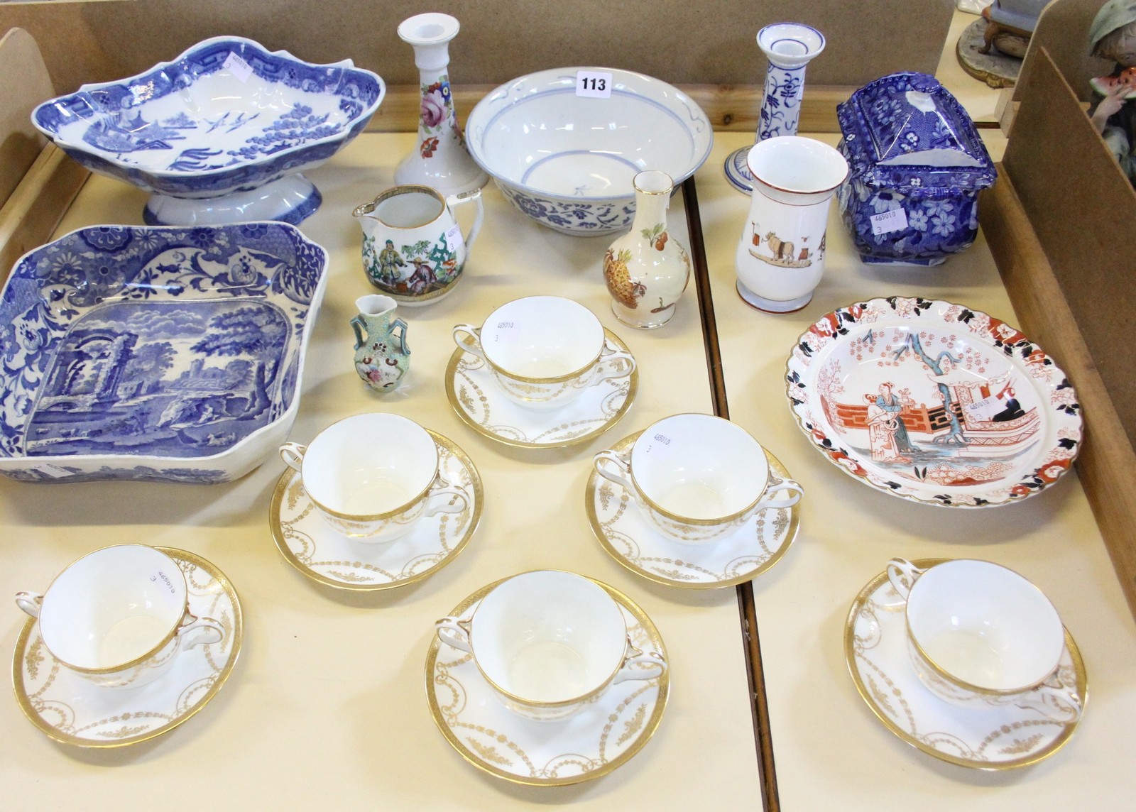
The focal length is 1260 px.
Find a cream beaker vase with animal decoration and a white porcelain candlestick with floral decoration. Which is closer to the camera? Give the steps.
Cream beaker vase with animal decoration: at (787, 221), depth ≈ 101.9 cm
White porcelain candlestick with floral decoration: at (437, 113), depth ≈ 115.6 cm
Comparison: 101.9 < 115.6
Closer to the camera: cream beaker vase with animal decoration
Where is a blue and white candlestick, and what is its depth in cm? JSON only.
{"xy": [779, 89], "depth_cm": 114.7}
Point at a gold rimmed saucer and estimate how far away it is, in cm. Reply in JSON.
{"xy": [544, 738], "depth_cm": 82.0}
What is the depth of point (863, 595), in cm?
88.5
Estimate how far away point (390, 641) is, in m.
0.88
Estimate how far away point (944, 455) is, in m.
0.98
